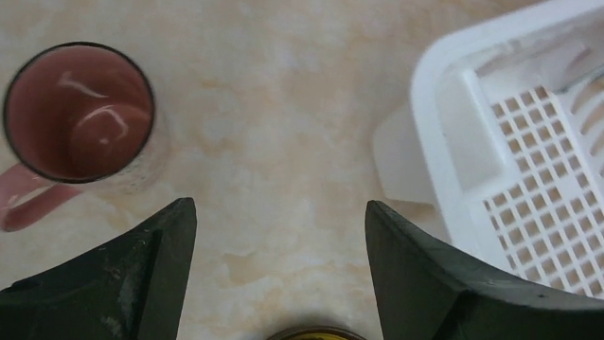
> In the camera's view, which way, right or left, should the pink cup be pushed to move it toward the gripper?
right
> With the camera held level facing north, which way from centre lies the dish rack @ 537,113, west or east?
east
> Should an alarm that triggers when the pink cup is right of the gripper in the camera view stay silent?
yes
